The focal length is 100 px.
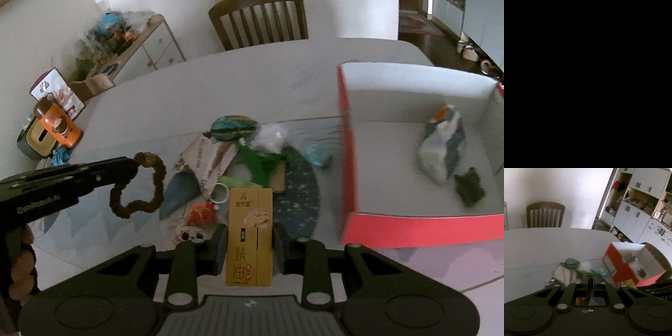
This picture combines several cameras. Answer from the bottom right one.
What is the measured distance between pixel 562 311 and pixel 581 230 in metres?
0.614

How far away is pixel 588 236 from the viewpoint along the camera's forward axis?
1.972 feet

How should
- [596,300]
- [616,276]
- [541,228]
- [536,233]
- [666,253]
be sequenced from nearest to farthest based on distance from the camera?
1. [596,300]
2. [616,276]
3. [536,233]
4. [541,228]
5. [666,253]

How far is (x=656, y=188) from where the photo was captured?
1350 millimetres

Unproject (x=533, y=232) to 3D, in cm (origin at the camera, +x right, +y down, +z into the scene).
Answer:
(-31.3, -11.7, 48.4)

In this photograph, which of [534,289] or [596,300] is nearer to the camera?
[534,289]

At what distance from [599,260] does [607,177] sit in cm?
123.6

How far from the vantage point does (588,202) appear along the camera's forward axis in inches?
48.27

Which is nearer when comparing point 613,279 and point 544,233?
point 613,279

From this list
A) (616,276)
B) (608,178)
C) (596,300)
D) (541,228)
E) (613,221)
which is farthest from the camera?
(613,221)

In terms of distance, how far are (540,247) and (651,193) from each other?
7.601 ft

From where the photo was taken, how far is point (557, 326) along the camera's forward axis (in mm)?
39

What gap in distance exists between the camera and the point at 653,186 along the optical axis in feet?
4.560

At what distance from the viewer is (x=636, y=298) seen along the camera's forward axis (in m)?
0.063

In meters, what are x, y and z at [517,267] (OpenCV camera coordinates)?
(-0.273, 0.056, 0.294)

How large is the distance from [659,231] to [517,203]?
239.6cm

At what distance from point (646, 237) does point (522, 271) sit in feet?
7.222

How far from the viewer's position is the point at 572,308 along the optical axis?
0.057 m

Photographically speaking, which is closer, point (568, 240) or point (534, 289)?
point (534, 289)

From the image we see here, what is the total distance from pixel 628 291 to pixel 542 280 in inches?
11.71

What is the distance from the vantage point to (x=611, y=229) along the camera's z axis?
8.595ft

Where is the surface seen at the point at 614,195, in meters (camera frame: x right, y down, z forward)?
(0.842, -1.863, 2.651)

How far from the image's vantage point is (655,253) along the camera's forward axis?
0.752m
